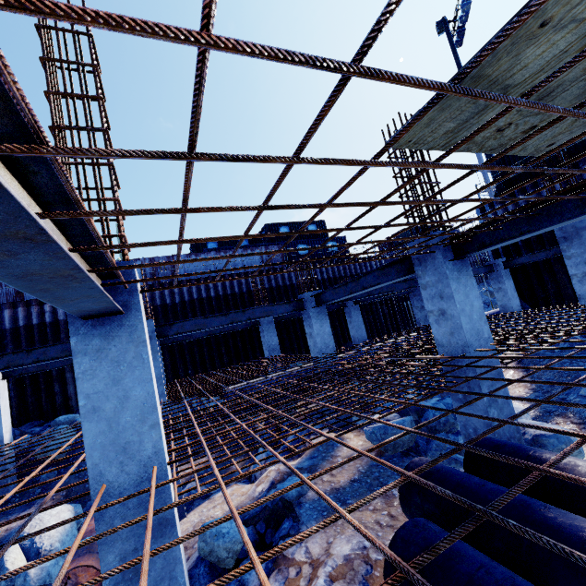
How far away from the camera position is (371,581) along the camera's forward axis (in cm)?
373

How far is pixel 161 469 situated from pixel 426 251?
479cm

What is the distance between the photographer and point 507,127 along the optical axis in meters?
1.81

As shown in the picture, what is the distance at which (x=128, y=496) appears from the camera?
2.31m

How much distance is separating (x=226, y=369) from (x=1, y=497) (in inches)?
339

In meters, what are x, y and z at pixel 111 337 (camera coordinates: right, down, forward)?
(-1.72, 0.42, 2.79)

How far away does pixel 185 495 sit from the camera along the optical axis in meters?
8.02

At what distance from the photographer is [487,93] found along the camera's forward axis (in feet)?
3.77

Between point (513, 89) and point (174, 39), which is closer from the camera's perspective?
point (174, 39)

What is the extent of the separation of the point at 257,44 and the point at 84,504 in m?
12.2

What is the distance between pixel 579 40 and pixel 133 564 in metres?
3.19

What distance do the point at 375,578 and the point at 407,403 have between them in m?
2.70

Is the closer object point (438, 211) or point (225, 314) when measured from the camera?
point (438, 211)

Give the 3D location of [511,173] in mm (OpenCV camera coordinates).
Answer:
(1618, -888, 2183)

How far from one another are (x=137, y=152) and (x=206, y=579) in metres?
6.04

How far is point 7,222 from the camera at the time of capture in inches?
35.4

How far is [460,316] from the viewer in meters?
4.68

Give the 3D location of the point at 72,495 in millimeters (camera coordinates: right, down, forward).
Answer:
(-6851, 6278, 9186)

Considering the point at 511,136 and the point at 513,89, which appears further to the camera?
the point at 511,136

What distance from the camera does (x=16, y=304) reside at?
14.2 m

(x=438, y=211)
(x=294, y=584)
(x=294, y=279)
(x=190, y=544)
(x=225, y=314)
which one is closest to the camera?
(x=438, y=211)

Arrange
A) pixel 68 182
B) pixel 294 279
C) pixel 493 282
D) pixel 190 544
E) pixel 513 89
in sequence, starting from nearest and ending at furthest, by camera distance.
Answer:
1. pixel 68 182
2. pixel 513 89
3. pixel 190 544
4. pixel 493 282
5. pixel 294 279

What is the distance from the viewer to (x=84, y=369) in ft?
8.74
